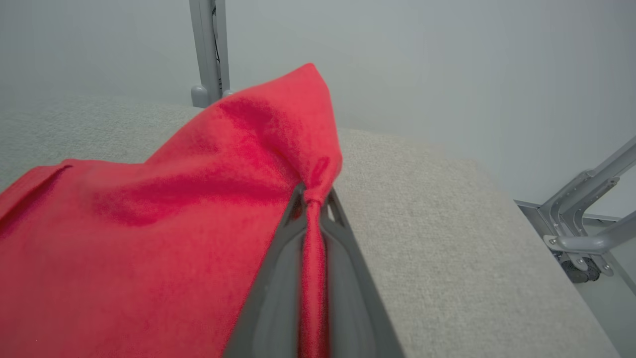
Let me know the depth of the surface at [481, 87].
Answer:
I'd say 0.515 meters.
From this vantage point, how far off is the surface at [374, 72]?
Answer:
It's about 0.506 meters away.
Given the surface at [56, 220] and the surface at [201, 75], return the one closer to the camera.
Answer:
The nearer one is the surface at [56, 220].
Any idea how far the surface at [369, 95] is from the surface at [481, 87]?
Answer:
Straight line: 0.241 meters.
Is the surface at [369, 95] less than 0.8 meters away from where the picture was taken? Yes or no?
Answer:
yes
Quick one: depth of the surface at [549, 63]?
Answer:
Close to 0.467 meters.
